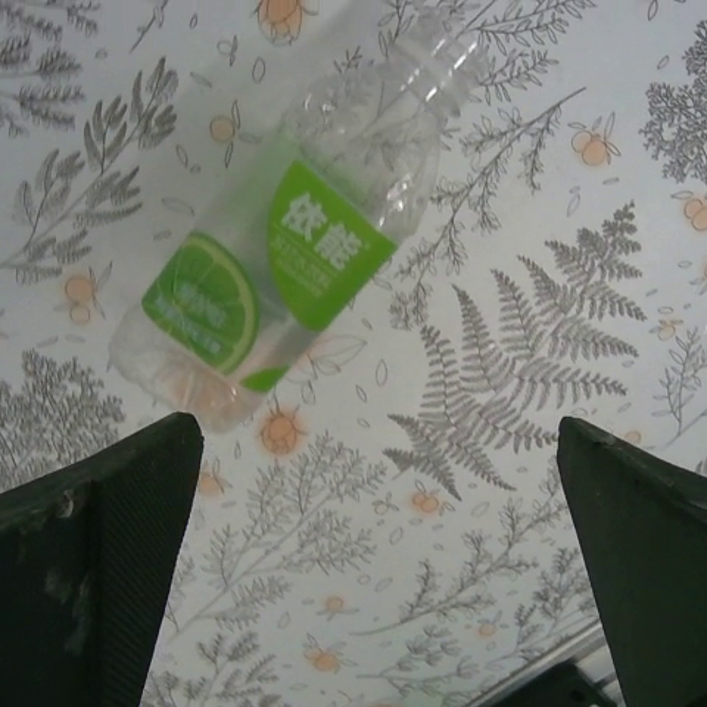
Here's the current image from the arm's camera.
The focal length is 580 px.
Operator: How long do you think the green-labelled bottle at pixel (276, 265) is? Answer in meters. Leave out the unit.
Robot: 0.177
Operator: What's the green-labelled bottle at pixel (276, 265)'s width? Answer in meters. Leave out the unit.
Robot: 0.052
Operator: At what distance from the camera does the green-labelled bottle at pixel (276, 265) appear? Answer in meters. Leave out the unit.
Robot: 0.186
